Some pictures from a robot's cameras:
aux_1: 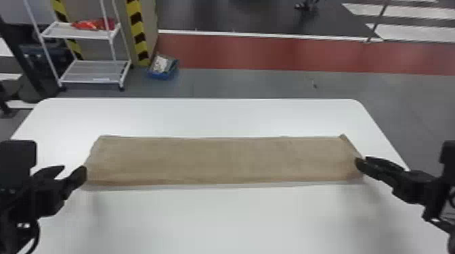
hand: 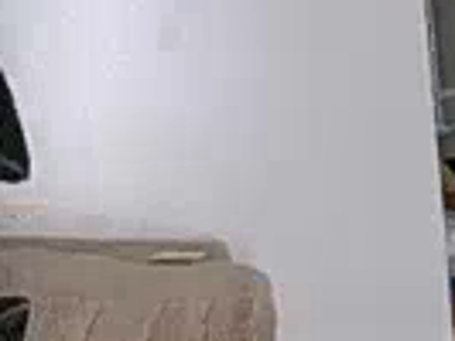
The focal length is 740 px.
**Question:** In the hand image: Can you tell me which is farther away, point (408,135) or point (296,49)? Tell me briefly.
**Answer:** Seen from the camera, of point (408,135) and point (296,49) the further one is point (408,135).

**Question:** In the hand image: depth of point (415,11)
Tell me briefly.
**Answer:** The distance from the camera to point (415,11) is 19.5 inches.

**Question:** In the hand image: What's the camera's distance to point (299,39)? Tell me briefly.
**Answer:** The depth of point (299,39) is 15.8 inches.

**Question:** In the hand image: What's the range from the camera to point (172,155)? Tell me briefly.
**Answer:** Along the camera's viewing axis, point (172,155) is 12.8 inches out.

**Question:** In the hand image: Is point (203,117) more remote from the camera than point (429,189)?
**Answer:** No

